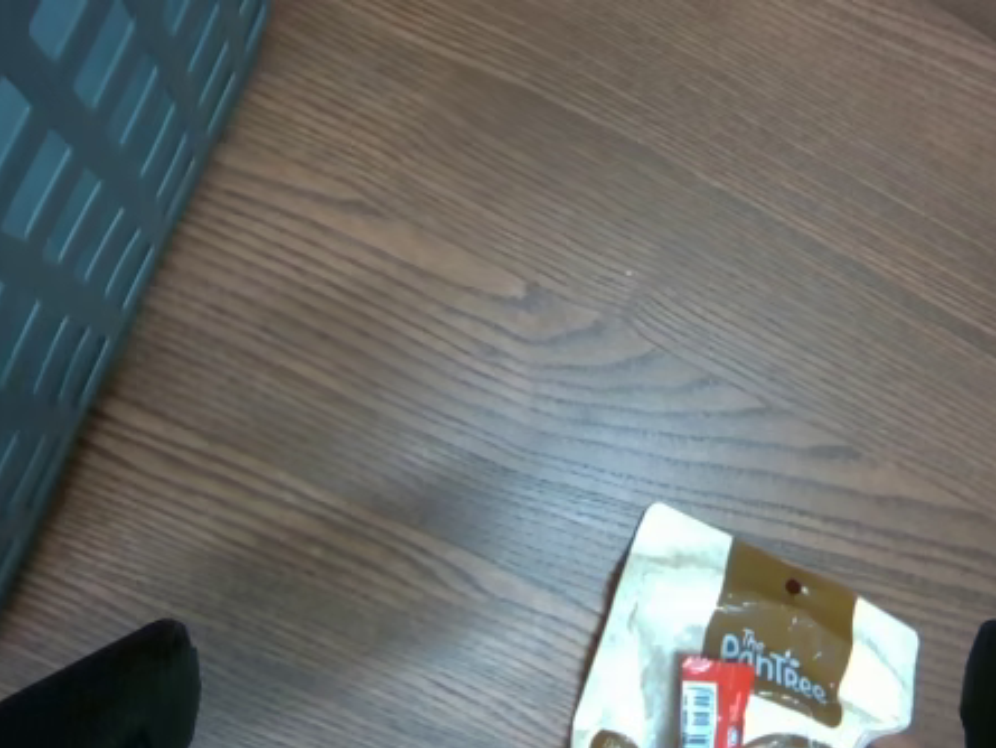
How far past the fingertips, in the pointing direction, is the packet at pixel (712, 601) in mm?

182

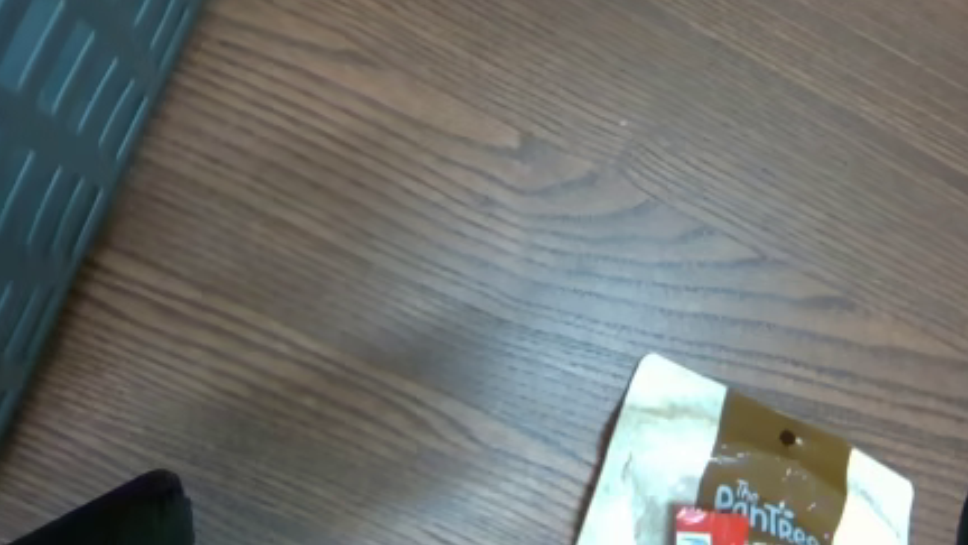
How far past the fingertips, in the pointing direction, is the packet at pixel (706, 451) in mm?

182

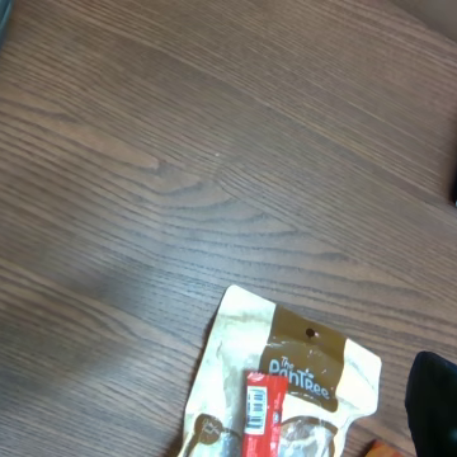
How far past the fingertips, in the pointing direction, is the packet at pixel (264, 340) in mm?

182

